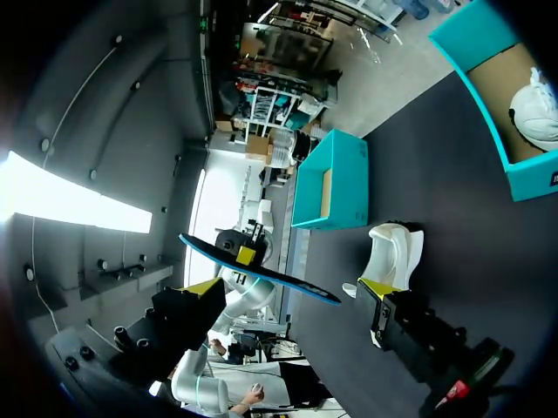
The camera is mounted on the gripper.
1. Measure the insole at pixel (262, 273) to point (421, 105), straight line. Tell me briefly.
0.54 m
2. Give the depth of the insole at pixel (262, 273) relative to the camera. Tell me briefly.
Approximately 0.25 m.
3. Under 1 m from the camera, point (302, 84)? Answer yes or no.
no
